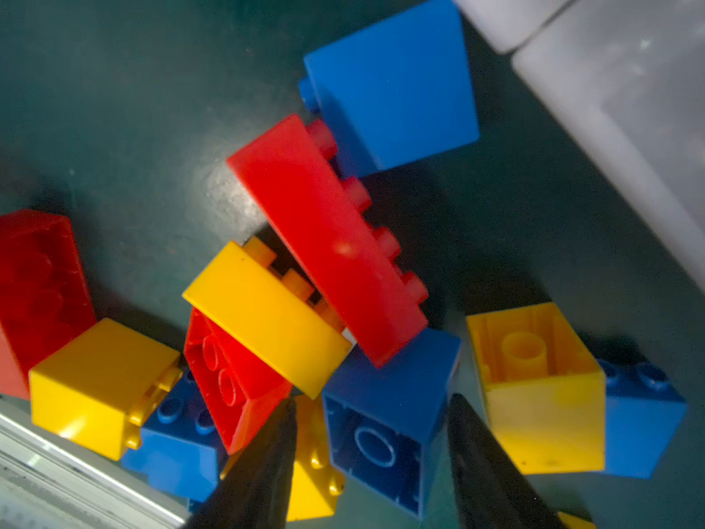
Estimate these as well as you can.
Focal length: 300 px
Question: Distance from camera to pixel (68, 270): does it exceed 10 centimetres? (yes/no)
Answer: yes

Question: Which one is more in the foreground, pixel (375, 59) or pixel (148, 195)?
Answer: pixel (375, 59)

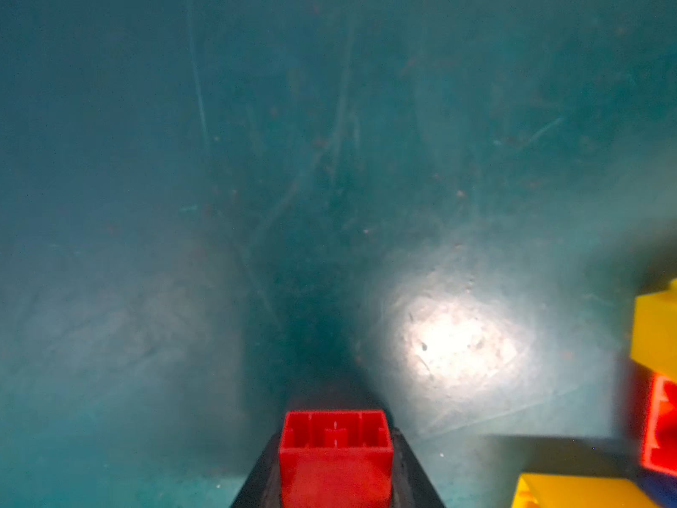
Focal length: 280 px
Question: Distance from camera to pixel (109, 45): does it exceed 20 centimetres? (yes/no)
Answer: no

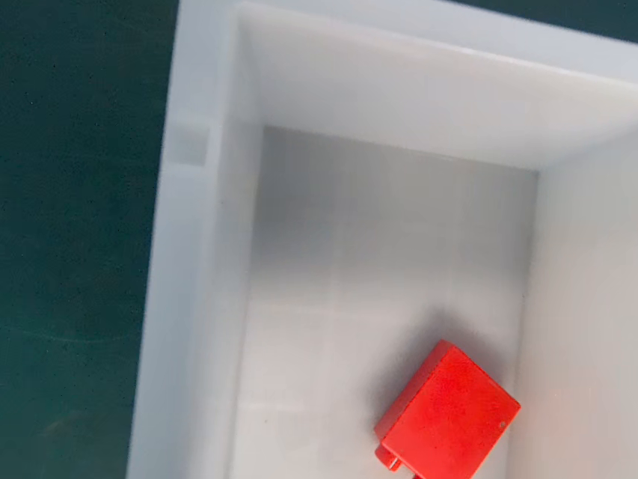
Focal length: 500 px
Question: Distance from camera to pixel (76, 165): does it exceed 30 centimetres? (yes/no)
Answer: no

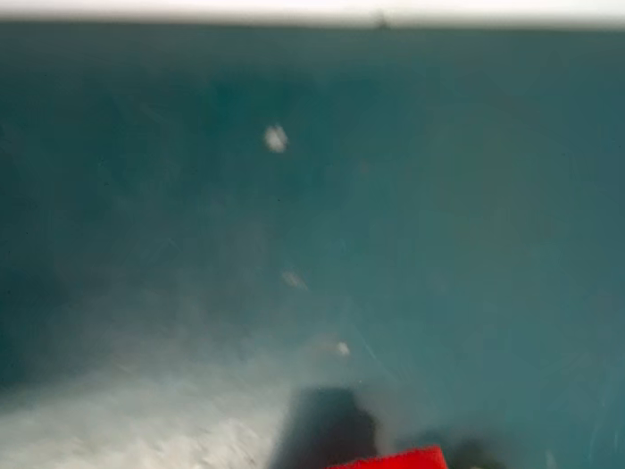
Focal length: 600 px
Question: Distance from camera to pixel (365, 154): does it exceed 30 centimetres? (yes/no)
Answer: no

